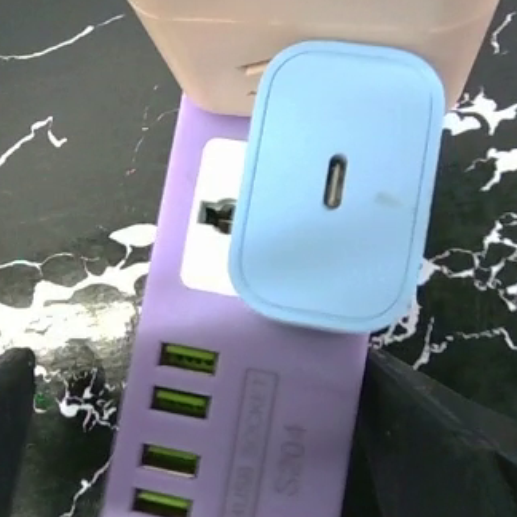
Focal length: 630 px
- If the socket at x=235, y=492 tows the plug at x=334, y=189 behind it, which way is the pair heading in the image, right or left?
- Left.
- After the socket at x=235, y=492 and the plug at x=334, y=189 trade places, the socket at x=235, y=492 ends up on which side of where it started in the image, left or right?
- Right.
